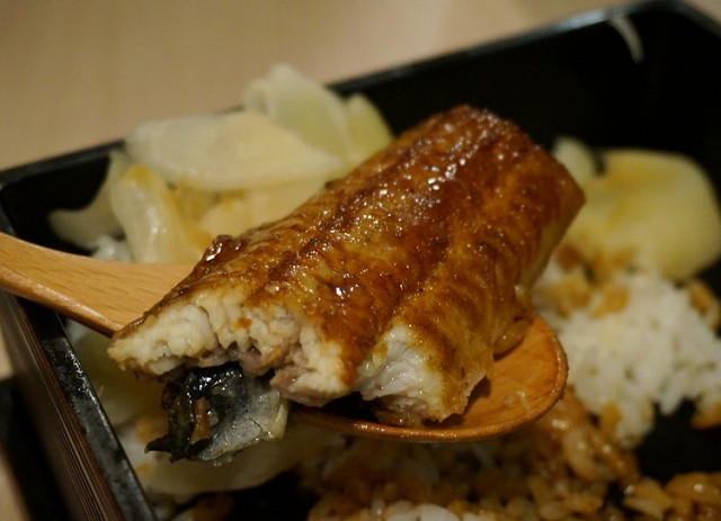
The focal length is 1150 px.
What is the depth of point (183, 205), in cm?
22.5
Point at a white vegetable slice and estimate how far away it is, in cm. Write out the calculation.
Location: (228, 152)
Endpoints: (126, 143), (340, 161)
Span in the image = √((340 − 126)² + (161 − 143)²) = 215 px
Real span ≈ 4.3 cm
Depth = focal length × real span / span in the image = 1150 × 4.3 / 215 = 23.0 cm
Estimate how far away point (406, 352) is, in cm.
17.5
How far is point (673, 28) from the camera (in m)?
0.28
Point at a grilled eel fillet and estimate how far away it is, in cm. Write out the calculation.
Location: (376, 275)
Endpoints: (140, 373), (579, 190)
Span in the image = √((579 − 140)² + (373 − 190)²) = 476 px
Real span ≈ 7.5 cm
Depth = focal length × real span / span in the image = 1150 × 7.5 / 476 = 18.1 cm
